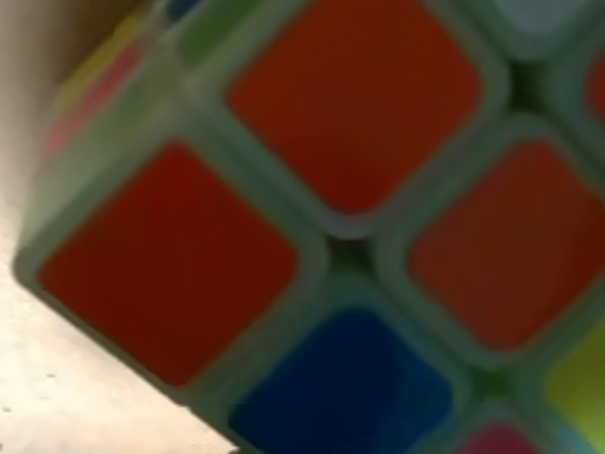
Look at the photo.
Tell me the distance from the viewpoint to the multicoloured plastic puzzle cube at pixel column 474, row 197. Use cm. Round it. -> 7
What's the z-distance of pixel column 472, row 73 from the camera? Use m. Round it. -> 0.06
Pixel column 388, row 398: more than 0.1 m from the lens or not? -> Nope.
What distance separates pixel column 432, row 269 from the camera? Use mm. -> 69
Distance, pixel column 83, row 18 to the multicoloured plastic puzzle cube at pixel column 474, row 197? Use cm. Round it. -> 6
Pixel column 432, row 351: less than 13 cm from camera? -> Yep.
